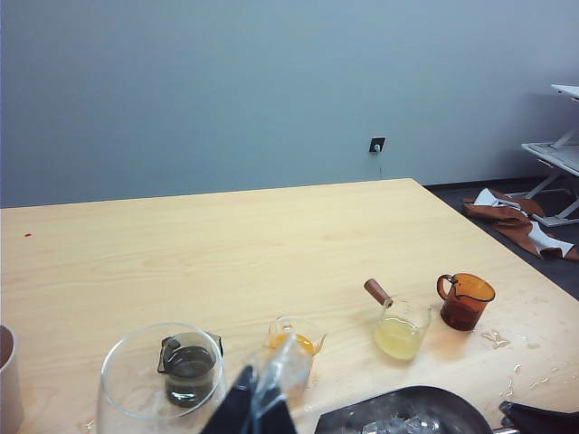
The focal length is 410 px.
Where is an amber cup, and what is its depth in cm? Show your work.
Pixel: (466, 301)
Edge pixels: (443, 321), (475, 276)
Span in the image = √((475 - 443)² + (321 - 276)²) = 55 px
Physical span ≈ 7.9 cm
Distance from the camera = focal length × physical span / span in the image = 410 × 7.9 / 55 = 58.9 cm
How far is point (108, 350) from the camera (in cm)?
47.0
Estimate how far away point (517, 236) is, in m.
2.617
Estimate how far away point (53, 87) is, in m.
1.535
